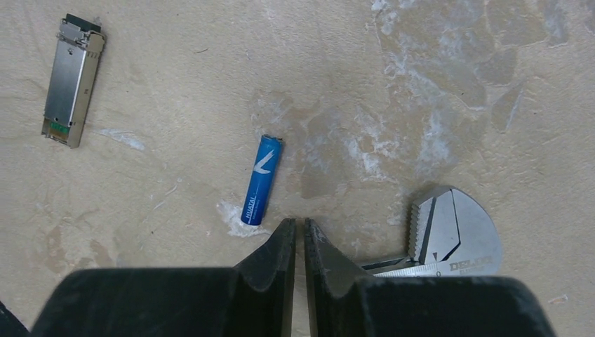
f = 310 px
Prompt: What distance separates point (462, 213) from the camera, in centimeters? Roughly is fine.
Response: 13 centimeters

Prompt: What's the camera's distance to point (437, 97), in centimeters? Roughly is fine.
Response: 14 centimeters

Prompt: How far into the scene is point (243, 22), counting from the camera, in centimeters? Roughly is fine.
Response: 14 centimeters

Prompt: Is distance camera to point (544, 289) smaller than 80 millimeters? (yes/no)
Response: no

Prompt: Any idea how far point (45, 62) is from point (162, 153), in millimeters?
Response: 69 millimeters

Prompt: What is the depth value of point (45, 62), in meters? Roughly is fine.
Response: 0.14 meters

